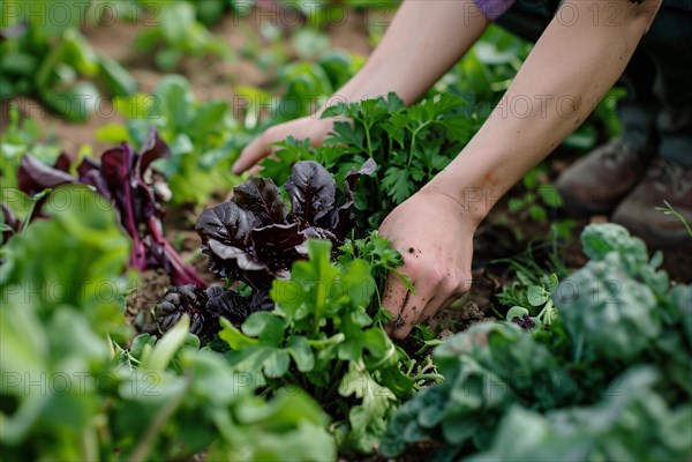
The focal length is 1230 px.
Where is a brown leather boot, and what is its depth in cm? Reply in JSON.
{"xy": [602, 178], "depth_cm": 167.2}
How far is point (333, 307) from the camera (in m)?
1.14
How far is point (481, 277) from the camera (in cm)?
141.8
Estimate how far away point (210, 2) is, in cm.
223.9
